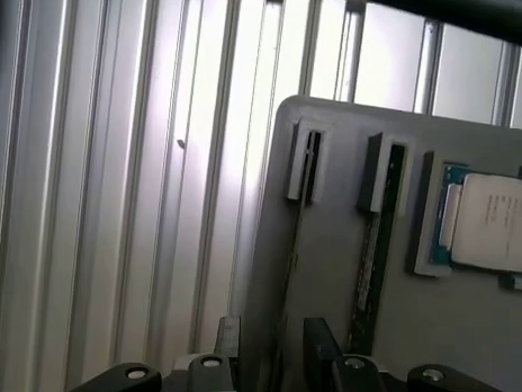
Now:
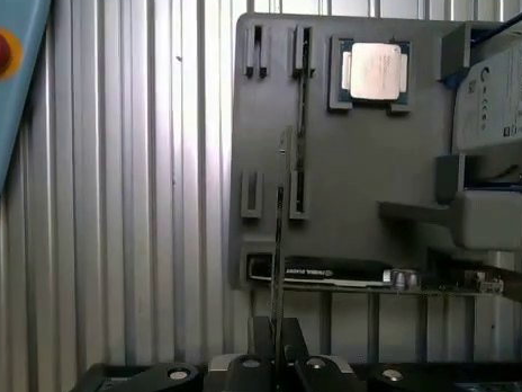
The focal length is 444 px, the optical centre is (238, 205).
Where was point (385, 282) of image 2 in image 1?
out of view
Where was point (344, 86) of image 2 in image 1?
[443, 240]
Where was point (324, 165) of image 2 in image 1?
[388, 351]
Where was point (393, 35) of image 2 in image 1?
out of view
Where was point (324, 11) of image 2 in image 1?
[422, 103]
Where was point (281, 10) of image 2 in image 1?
[354, 93]
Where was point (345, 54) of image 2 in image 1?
[451, 188]
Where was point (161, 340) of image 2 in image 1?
out of view
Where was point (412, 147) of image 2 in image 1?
out of view
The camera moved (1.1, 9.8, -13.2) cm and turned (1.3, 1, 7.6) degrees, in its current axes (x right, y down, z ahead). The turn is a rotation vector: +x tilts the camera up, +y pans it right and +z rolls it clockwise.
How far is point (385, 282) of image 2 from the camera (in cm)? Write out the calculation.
Match in image 1: out of view, so can't triangulate
Estimated depth ≈ 28.0 cm
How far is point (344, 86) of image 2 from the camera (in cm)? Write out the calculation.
Match in image 1: (443, 240)
Lens distortion: small
With the camera's turn undone = (443, 240) rotated by (-1.3, -1, -7.6) degrees = (437, 223)
Disparity in y = 223 - 86 = 137 px
Pixels from centre = 223 - 205 = 18 px
Depth = (focal length · move down - pixels from centre · move ahead) / disparity = (444 · 9.8 - 18 · (-13.2)) / 137 = (4351.2 - (-237.6)) / 137 = 4588.8 / 137 = 33.5 cm
